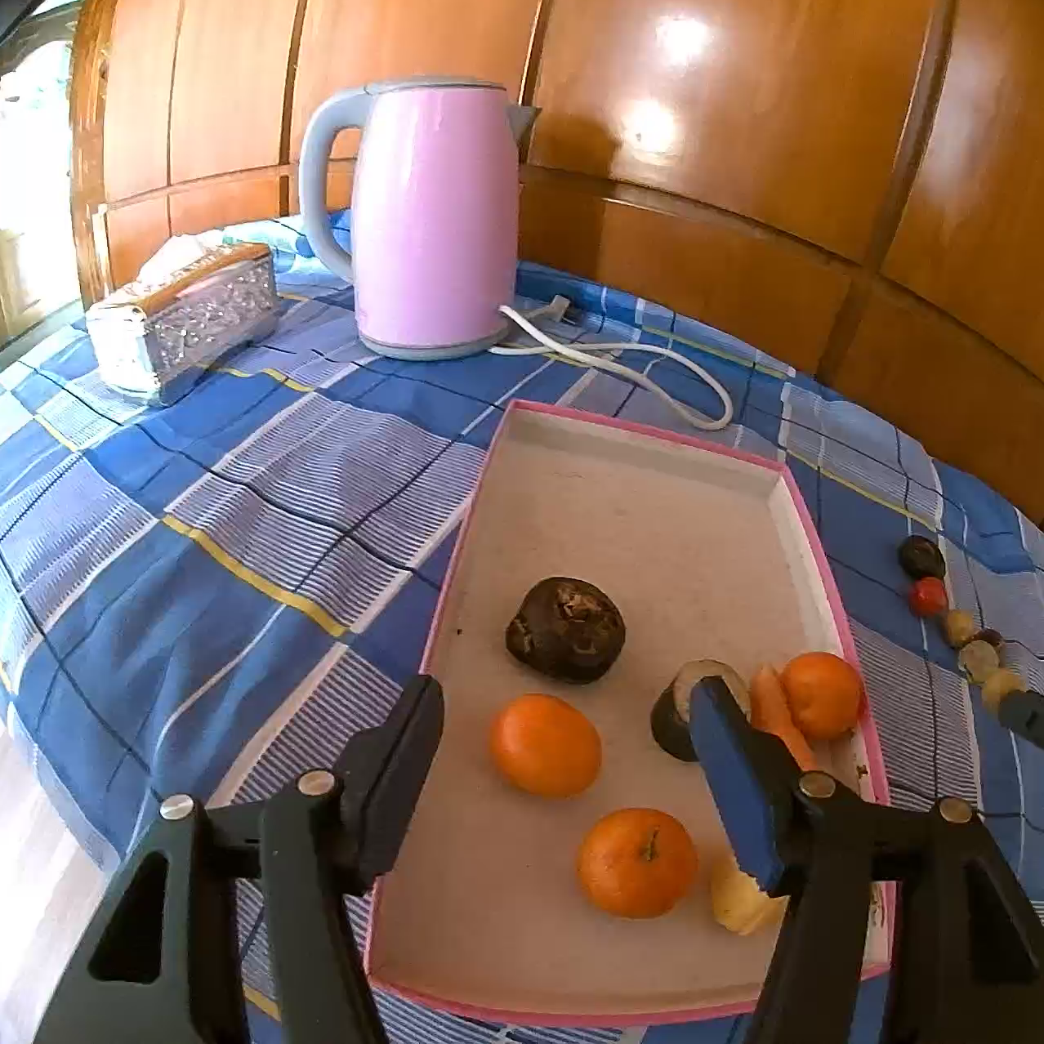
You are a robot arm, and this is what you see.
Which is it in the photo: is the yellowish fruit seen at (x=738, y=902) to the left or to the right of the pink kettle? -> right
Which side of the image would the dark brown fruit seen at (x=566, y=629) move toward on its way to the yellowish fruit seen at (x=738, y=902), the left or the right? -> right
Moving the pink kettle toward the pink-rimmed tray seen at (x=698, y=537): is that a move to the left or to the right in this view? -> right
